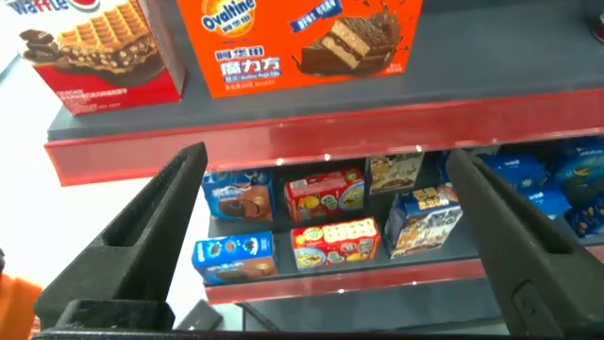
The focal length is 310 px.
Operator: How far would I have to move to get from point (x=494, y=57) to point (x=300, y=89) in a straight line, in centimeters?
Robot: 18.3 cm
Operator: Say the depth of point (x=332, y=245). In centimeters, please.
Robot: 53.2 cm
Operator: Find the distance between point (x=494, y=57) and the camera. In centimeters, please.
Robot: 28.4 cm
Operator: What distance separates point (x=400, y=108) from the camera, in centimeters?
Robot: 25.4 cm
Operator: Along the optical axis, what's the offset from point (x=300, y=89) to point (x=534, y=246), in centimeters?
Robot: -19.0 cm
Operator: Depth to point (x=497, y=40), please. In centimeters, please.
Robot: 30.0 cm
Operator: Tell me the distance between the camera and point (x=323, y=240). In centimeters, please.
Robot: 52.9 cm
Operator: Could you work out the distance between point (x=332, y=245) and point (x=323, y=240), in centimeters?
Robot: 1.9 cm
